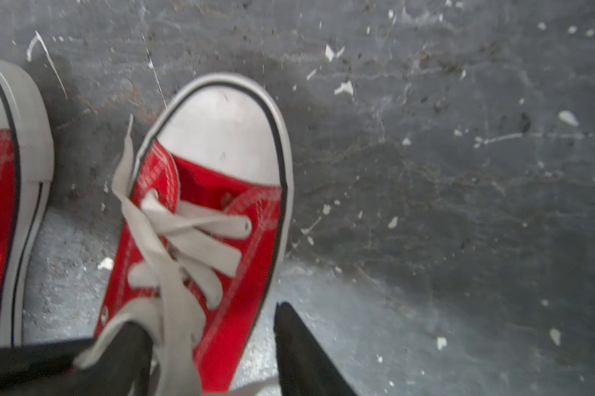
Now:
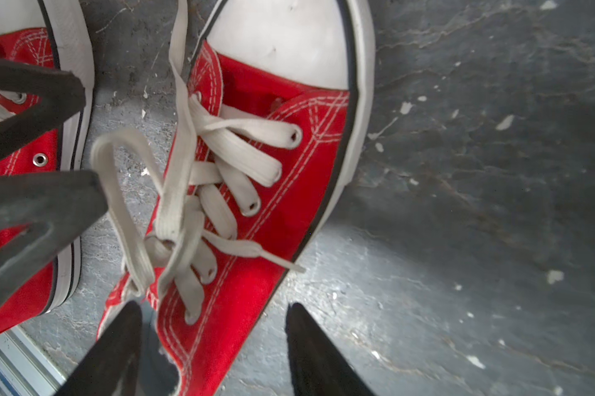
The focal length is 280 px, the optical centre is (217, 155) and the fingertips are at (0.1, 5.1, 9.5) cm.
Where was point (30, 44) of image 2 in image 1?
out of view
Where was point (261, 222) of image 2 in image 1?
[224, 312]
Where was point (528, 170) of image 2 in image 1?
[412, 258]
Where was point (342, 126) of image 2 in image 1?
[278, 215]
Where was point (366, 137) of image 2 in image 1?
[297, 228]
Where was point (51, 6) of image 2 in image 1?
[17, 110]
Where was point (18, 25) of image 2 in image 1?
out of view
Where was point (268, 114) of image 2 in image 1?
[223, 209]
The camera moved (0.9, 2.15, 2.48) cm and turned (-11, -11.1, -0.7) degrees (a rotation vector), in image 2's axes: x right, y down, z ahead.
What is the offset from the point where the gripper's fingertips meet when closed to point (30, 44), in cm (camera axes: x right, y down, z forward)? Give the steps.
In image 1: out of view, so can't triangulate
Depth by eye ≈ 18.2 cm
Right of the camera ≈ -12.1 cm
Down from the camera ≈ -6.7 cm
From the fingertips = (right, down, depth) - fingertips = (-12.1, -6.7, 18.2) - (0.1, 5.1, 9.5) = (-12.2, -11.8, 8.7) cm
Between the fingers? no
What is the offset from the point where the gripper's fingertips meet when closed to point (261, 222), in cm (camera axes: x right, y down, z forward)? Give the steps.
In image 1: (224, 312)
Lens distortion: small, but non-square pixels can throw off triangulation
Depth by eye ≈ 11.7 cm
Right of the camera ≈ 1.9 cm
Down from the camera ≈ 2.6 cm
From the fingertips = (right, down, depth) - fingertips = (1.9, 2.6, 11.7) - (0.1, 5.1, 9.5) = (1.8, -2.5, 2.2) cm
Between the fingers? no
